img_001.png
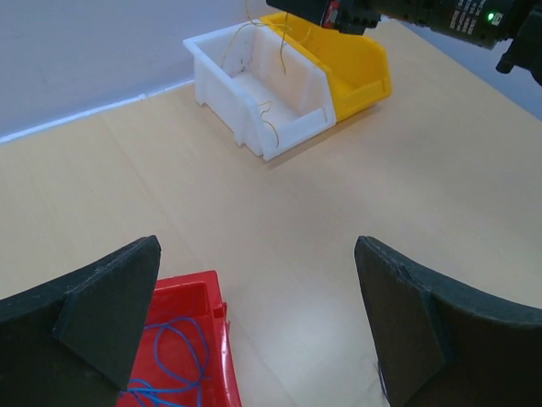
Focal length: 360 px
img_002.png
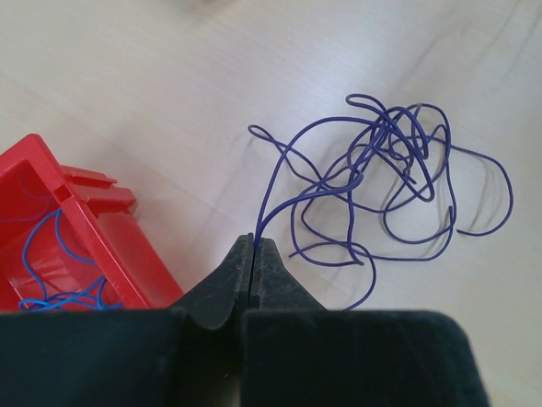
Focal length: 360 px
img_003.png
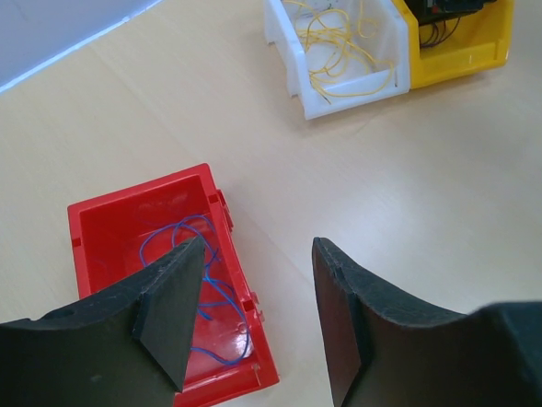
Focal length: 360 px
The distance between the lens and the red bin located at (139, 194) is 294 mm.
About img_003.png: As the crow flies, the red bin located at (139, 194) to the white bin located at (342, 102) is 223 mm.
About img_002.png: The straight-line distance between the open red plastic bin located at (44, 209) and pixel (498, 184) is 308 mm.
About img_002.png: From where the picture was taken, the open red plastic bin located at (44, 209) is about 237 mm away.
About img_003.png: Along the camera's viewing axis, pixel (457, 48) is 438 mm out.
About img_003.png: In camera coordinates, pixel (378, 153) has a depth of 389 mm.
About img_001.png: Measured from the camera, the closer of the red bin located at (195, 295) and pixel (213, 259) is the red bin located at (195, 295).
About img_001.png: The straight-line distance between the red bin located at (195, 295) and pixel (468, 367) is 244 mm.
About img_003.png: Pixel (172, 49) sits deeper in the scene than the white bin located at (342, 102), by 84 mm.
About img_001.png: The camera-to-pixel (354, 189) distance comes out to 449 mm.
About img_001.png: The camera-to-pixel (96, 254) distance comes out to 357 mm.
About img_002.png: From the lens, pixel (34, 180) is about 197 mm away.
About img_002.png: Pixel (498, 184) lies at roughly 244 mm from the camera.
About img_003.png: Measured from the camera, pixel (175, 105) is 424 mm away.
